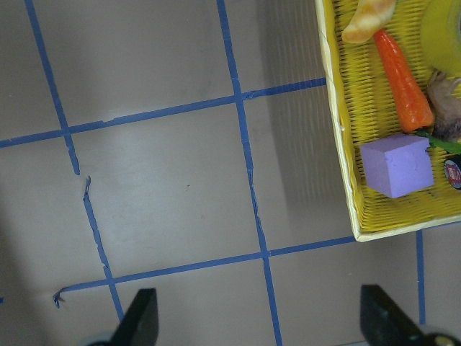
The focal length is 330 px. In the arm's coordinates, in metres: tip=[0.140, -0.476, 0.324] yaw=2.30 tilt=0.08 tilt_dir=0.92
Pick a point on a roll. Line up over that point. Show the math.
Roll: pixel (441, 21)
Where the gripper would land: (238, 173)
Error right in the picture ≈ 0.242 m
Error up in the picture ≈ 0.188 m
Picture right, in the arm's axes = (cos(yaw), sin(yaw)) = (cos(2.30), sin(2.30)) = (-0.666, 0.746)
Picture up, in the arm's axes = (-sin(yaw), cos(yaw)) = (-0.746, -0.666)
Move = error right · picture right + error up · picture up = 0.242 · (-0.666, 0.746) + 0.188 · (-0.746, -0.666) = (-0.301, 0.055) m
Goal = tip + move = (0.140, -0.476) + (-0.301, 0.055) = (-0.161, -0.421) m
Length of the move = √((-0.301)² + 0.055²) = 0.306 m
Already lined up (within 0.02 m)? 0.306 ≥ 0.02, so no
